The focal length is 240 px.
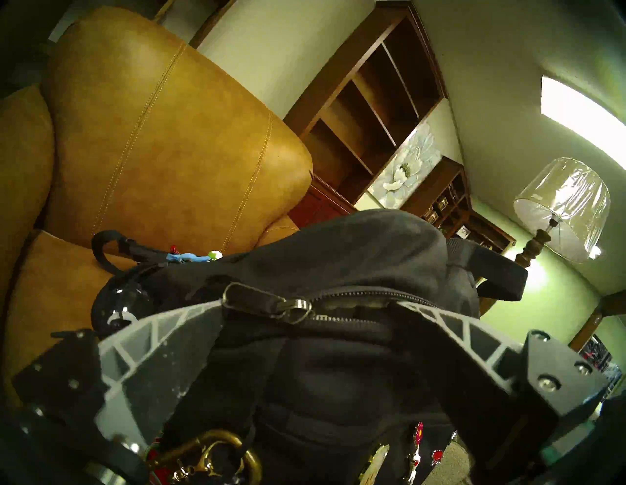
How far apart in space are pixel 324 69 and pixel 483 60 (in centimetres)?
131.8

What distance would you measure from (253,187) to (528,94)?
2286 millimetres

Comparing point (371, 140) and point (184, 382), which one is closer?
point (184, 382)

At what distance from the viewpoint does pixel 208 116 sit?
50.4 cm

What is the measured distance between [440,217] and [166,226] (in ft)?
12.207

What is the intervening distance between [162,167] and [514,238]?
15.788 feet

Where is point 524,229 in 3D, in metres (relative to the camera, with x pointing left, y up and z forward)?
(-3.573, 0.185, 3.479)

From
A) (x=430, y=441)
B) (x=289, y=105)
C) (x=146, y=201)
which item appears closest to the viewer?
(x=430, y=441)

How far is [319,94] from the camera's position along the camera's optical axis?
1.488 m

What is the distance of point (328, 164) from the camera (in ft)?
6.910

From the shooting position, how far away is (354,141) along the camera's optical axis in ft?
6.890

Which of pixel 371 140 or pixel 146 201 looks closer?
pixel 146 201

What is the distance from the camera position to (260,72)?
1391 millimetres

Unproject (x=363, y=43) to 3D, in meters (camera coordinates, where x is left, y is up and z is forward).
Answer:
(-0.339, 1.277, 1.371)

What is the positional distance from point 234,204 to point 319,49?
4.965ft

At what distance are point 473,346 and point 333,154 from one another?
7.055ft

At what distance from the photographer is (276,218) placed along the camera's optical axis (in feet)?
2.515

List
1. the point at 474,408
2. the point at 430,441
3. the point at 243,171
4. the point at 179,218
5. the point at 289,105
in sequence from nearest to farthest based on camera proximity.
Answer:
the point at 474,408 < the point at 430,441 < the point at 179,218 < the point at 243,171 < the point at 289,105

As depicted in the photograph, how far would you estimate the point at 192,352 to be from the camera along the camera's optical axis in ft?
0.266

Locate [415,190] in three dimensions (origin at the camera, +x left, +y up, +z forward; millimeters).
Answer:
(-1397, 682, 3106)

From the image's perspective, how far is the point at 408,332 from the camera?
0.309 ft

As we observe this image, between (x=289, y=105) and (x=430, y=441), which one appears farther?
(x=289, y=105)

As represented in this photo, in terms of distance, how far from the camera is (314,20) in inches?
52.16
